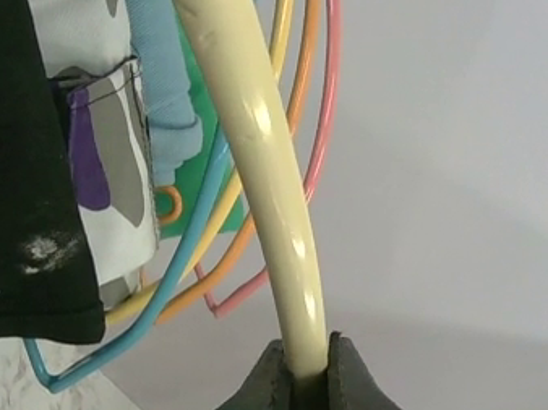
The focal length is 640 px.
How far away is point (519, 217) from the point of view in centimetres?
69.2

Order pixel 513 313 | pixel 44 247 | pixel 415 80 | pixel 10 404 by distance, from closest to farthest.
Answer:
pixel 44 247 < pixel 415 80 < pixel 10 404 < pixel 513 313

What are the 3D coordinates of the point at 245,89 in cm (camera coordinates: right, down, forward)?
(-0.4, -1.6, 9.5)

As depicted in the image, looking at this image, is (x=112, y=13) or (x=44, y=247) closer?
(x=44, y=247)

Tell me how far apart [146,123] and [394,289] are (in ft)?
1.74

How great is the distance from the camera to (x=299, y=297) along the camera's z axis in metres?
0.11

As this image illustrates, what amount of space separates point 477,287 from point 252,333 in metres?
0.30

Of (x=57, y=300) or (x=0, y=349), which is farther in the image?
(x=0, y=349)

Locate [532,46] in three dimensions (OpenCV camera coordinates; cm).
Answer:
(23.0, -14.1, 56.5)

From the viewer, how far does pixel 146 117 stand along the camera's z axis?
1.020 ft

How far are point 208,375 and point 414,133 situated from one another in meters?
0.48

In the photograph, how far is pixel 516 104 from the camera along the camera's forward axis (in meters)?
0.60

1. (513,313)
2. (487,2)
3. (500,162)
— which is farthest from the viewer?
(513,313)

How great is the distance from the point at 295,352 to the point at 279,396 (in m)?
0.01

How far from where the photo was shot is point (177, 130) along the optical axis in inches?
12.61

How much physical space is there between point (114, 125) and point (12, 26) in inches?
2.68

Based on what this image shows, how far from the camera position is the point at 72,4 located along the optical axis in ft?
0.86

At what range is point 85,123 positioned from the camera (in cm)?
25.4

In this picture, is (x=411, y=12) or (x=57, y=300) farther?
(x=411, y=12)

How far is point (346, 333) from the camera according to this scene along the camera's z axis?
829 mm

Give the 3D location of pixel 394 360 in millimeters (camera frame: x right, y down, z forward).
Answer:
(169, 218, 863)

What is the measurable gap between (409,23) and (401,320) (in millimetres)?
397

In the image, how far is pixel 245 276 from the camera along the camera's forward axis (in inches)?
30.03
